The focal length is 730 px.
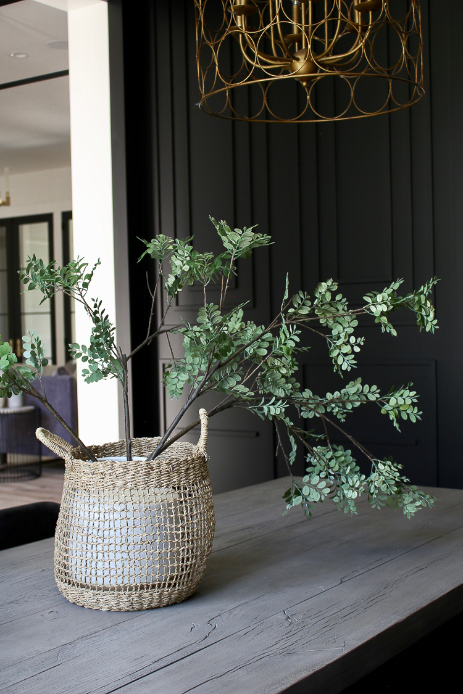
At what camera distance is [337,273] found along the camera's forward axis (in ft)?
11.0

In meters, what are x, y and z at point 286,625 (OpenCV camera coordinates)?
(0.08, 0.40, 1.04)

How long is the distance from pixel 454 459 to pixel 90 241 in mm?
2168

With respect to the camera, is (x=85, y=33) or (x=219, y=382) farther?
(x=85, y=33)

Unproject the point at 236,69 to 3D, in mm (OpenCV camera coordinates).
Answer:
(23, -1360, 3580)

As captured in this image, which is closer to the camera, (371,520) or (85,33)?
(371,520)

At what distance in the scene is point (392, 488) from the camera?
127cm

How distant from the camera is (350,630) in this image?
1.02 metres

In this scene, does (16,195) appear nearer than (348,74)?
No

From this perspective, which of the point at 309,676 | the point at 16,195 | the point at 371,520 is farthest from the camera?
the point at 16,195

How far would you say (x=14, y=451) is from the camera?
6117mm

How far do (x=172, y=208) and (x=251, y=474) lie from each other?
1.43 meters

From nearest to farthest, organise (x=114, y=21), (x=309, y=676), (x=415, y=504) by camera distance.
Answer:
1. (x=309, y=676)
2. (x=415, y=504)
3. (x=114, y=21)

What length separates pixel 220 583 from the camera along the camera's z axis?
1236mm

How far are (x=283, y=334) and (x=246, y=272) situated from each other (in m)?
2.46

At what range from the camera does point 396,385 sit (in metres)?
3.18

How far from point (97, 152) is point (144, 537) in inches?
125

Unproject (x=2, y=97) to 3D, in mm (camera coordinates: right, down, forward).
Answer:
(-2015, -2197, 6426)

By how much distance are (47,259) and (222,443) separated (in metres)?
6.46

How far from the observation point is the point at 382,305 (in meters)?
1.19

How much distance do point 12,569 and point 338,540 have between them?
0.63 meters

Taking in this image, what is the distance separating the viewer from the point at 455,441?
121 inches

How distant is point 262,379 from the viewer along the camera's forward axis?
1.24 m
